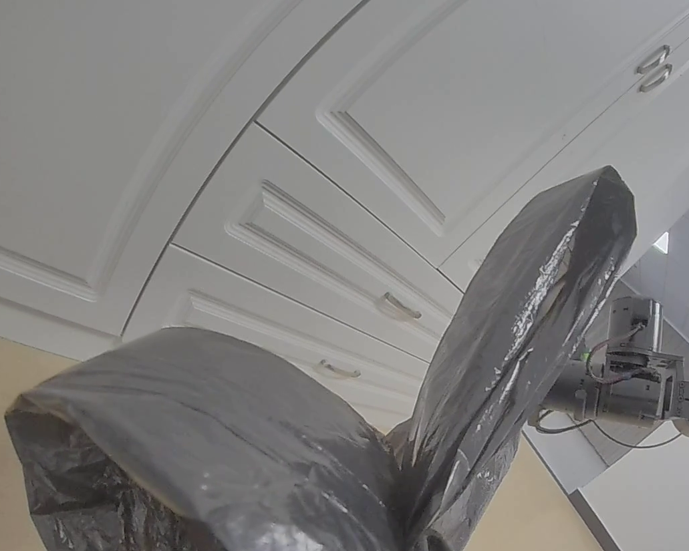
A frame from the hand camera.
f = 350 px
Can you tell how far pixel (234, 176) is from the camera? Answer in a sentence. In camera coordinates, pixel (234, 176) has a depth of 16.7in.
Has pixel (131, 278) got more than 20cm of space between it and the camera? Yes
